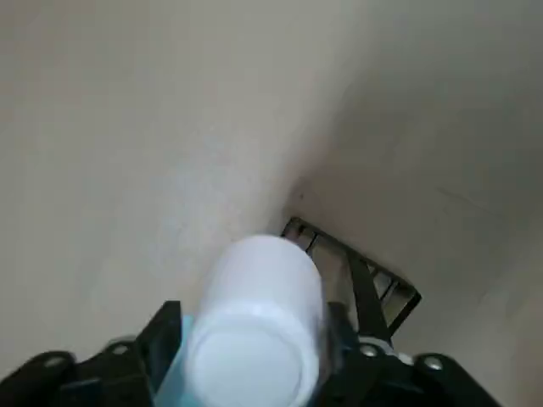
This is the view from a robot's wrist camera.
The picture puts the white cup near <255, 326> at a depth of 123 mm.
